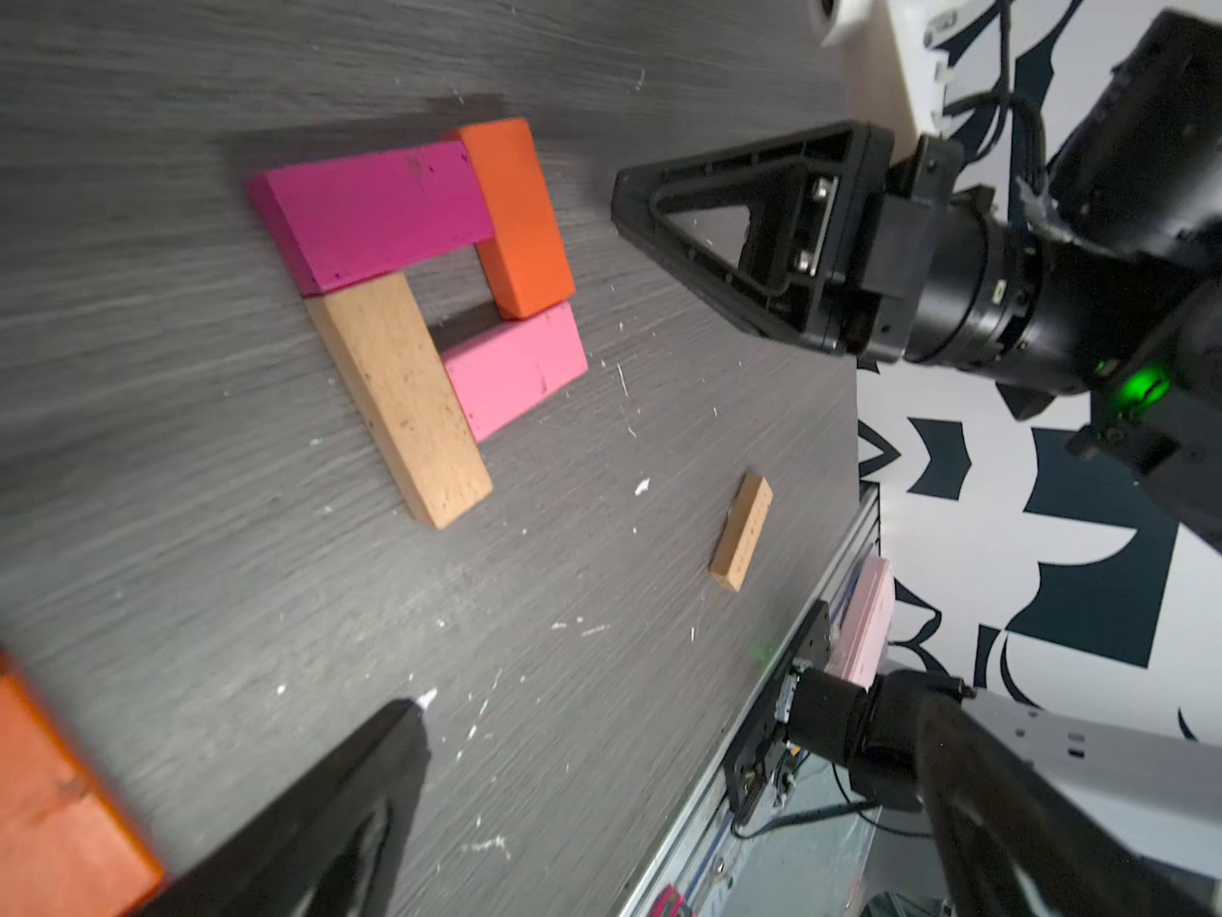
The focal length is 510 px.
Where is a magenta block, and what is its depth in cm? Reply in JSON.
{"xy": [379, 215], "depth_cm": 14.7}
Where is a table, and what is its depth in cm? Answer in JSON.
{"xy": [149, 516], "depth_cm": 12.4}
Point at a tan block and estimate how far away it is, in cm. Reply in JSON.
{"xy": [402, 398], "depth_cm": 15.8}
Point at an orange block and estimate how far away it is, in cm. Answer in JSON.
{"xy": [519, 215], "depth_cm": 18.6}
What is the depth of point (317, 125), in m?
0.145
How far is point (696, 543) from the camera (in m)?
0.332
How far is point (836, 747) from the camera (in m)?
0.411
